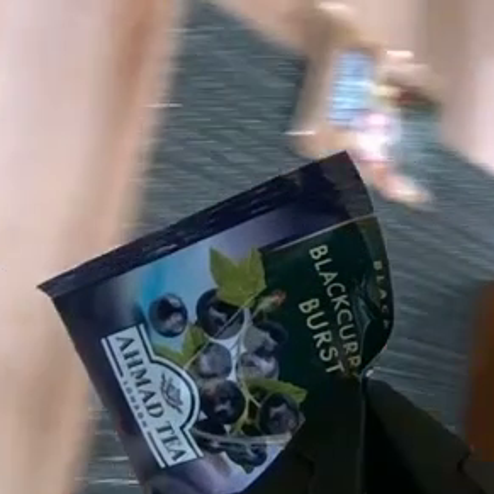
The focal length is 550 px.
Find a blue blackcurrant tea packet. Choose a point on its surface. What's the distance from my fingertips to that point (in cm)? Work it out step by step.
Where the fingertips would meet: pixel (366, 401), depth: about 10.9 cm
Blue blackcurrant tea packet: pixel (228, 313), depth: about 11.8 cm
Forward = object depth - fingertip depth = 11.8 - 10.9 = 0.9 cm
Right of the fingertips: about -2.9 cm
Down from the fingertips: about -1.7 cm
Straight-line distance = sqrt(forward^2 + right^2 + down^2) = sqrt(0.9^2 + (-2.9)^2 + (-1.7)^2) = 3.5 cm
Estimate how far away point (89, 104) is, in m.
0.17
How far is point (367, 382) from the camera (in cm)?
10.3
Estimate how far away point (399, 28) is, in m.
0.27
